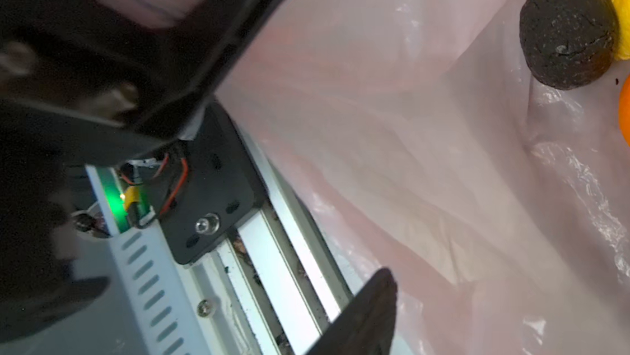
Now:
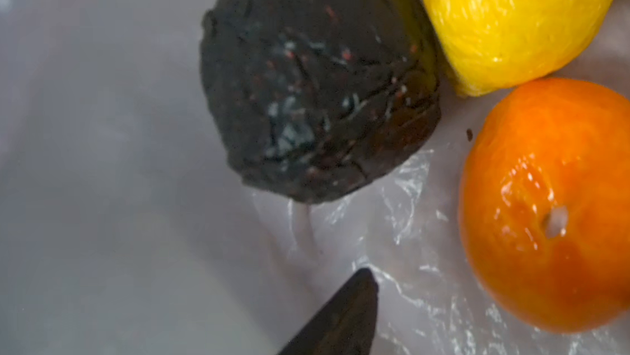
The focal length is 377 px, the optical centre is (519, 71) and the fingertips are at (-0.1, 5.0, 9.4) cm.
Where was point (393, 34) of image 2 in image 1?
[607, 16]
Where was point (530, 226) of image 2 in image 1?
out of view
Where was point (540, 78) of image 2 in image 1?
out of view
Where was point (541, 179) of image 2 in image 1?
out of view
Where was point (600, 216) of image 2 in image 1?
out of view
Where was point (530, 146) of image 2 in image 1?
out of view
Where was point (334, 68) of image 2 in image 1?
[589, 23]
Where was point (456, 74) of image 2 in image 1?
[621, 45]
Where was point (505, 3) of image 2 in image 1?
out of view
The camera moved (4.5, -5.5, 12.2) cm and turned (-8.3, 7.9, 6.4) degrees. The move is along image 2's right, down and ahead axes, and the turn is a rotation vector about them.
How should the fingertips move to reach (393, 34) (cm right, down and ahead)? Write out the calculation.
In image 1: (607, 16)
Lens distortion: small
Corrected for the turn = (607, 16) rotated by (8.3, -7.9, -6.4) degrees = (546, -46)
Parallax in x = 546 - 393 = 153 px
Pixels from centre = 546 - 519 = 27 px
Depth = (focal length * move right - pixels from centre * move ahead) / parallax = (377 * 4.5 - 27 * 12.2) / 153 = (1696.5 - 329.4) / 153 = 1367.1 / 153 = 8.9 cm
Right of the camera = (x - centre x) * depth / focal length = (393 - 519) * 8.9 / 377 = -3.0 cm
Down from the camera = (y - centre y) * depth / focal length = (34 - 71) * 8.9 / 377 = -0.9 cm
Offset = (right, down, depth) - fingertips = (-3.0, -0.9, 8.9) - (-0.1, 5.0, 9.4) = (-2.9, -5.9, -0.5) cm
Would closing now pinch that exact spot? no
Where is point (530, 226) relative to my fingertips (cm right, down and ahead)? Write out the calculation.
In image 1: out of view, so can't triangulate
Estimated depth ≈ 8.9 cm
Right of the camera ≈ 0.3 cm
Down from the camera ≈ 3.5 cm
Offset = (right, down, depth) - fingertips = (0.3, 3.5, 8.9) - (-0.1, 5.0, 9.4) = (0.4, -1.5, -0.5) cm
Would closing now pinch that exact spot? maybe
